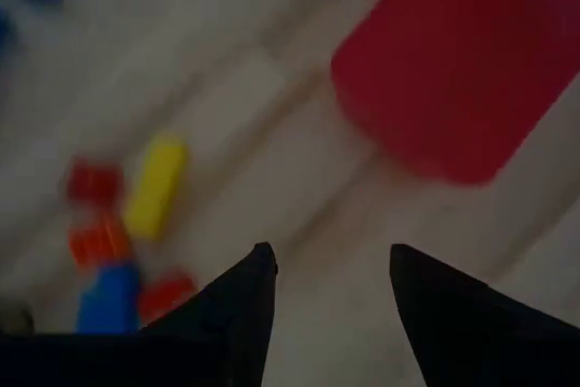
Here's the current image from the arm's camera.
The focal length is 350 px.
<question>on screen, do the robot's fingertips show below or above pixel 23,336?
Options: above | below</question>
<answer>above</answer>
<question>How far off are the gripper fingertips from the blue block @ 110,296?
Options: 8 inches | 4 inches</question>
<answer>8 inches</answer>
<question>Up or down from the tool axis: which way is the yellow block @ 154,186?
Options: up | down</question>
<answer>down</answer>
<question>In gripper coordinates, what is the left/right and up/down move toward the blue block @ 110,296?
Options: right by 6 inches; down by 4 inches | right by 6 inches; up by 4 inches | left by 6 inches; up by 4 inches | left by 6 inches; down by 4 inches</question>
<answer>left by 6 inches; down by 4 inches</answer>
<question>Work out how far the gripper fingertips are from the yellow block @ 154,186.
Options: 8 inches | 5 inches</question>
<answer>8 inches</answer>
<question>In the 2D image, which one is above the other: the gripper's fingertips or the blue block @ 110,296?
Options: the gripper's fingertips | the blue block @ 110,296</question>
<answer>the gripper's fingertips</answer>
